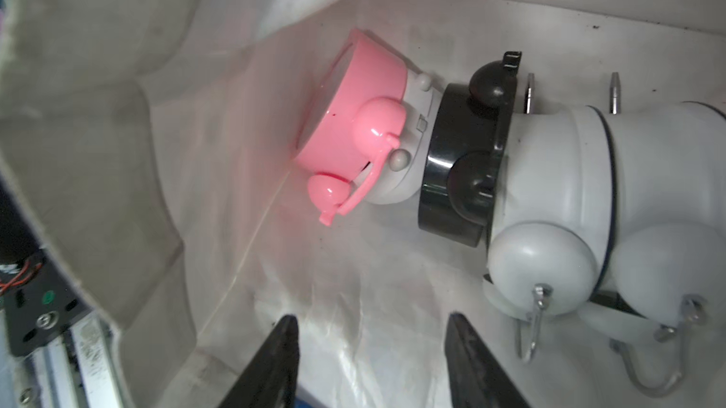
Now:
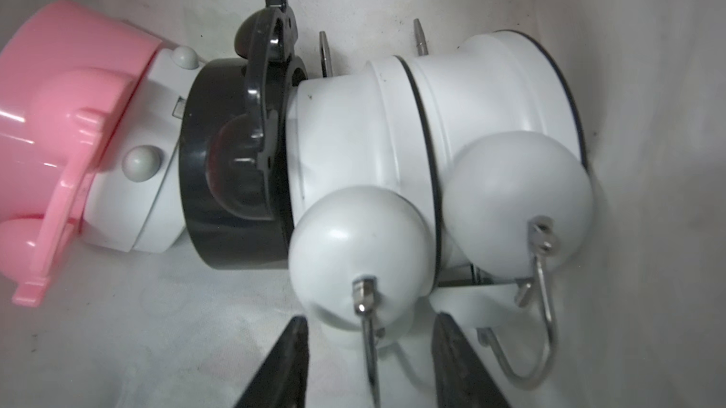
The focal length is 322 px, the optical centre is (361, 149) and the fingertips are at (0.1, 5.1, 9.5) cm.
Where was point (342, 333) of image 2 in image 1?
[503, 305]
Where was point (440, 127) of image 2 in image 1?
[625, 189]
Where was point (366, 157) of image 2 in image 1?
[558, 199]
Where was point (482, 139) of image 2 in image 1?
[662, 218]
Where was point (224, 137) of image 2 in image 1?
[465, 165]
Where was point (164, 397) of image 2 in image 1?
[382, 297]
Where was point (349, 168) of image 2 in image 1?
[543, 203]
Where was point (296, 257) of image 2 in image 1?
[496, 257]
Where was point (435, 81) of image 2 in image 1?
[627, 143]
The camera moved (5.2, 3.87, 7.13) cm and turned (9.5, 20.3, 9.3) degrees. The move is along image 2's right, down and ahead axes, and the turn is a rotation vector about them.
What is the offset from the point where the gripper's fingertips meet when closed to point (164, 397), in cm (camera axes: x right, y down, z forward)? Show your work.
In image 1: (382, 297)
Lens distortion: small
Without the rotation = (382, 297) rotated by (-9.5, -20.3, -9.3) degrees = (294, 377)
Disparity in x = 294 − 164 = 130 px
Pixels from centre = 294 − 361 = -67 px
Depth = (focal length × move right − pixels from centre × move ahead) ÷ disparity = (322 × 5.2 − (-67) × 7.13) ÷ 130 = (1674.4 − (-477.71)) ÷ 130 = 2152.11 ÷ 130 = 16.6 cm
Right of the camera ≈ -10.3 cm
Down from the camera ≈ 12.1 cm
Offset = (right, down, depth) − fingertips = (-10.3, 12.1, 16.6) − (0.1, 5.1, 9.5) = (-10.4, 7.0, 7.1) cm
Between the fingers? no
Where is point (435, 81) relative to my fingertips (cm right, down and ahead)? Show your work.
In image 1: (627, 143)
Lens distortion: small
Without the rotation = (627, 143) rotated by (-9.5, -20.3, -9.3) degrees = (474, 166)
Disparity in y = 166 − 81 = 85 px
Pixels from centre = 166 − 149 = 17 px
Depth = (focal length × move down − pixels from centre × move ahead) ÷ disparity = (322 × 3.87 − 17 × 7.13) ÷ 85 = (1246.14 − 121.21) ÷ 85 = 1124.93 ÷ 85 = 13.2 cm
Right of the camera ≈ 3.1 cm
Down from the camera ≈ -2.6 cm
Offset = (right, down, depth) − fingertips = (3.1, -2.6, 13.2) − (0.1, 5.1, 9.5) = (3.0, -7.7, 3.7) cm
Between the fingers? no
